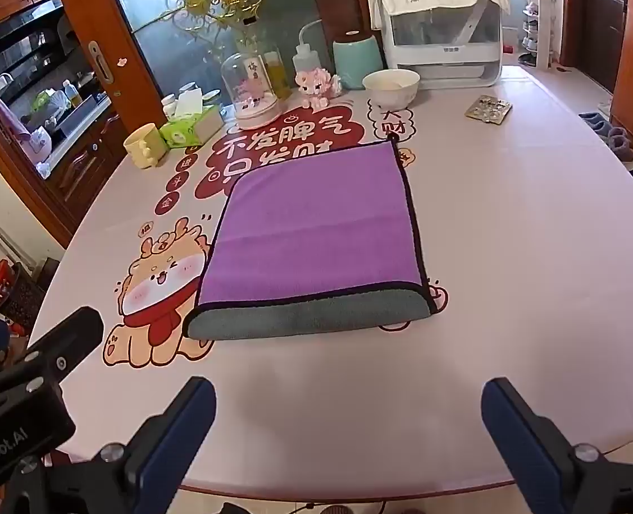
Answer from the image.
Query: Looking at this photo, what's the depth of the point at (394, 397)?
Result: I'd say 305 millimetres.
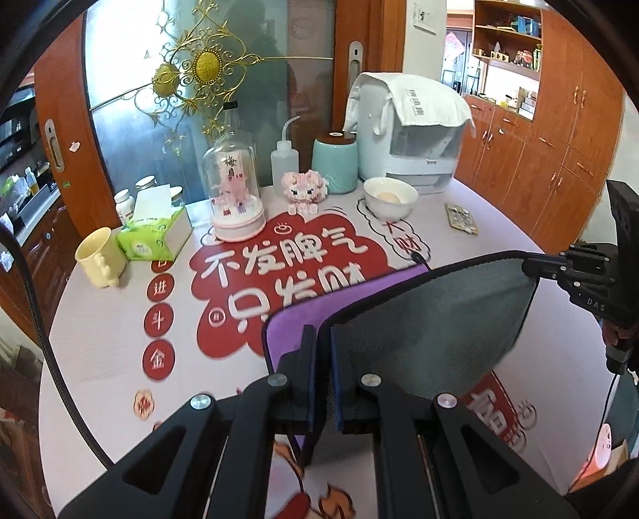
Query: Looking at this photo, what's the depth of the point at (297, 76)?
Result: I'd say 449 millimetres.
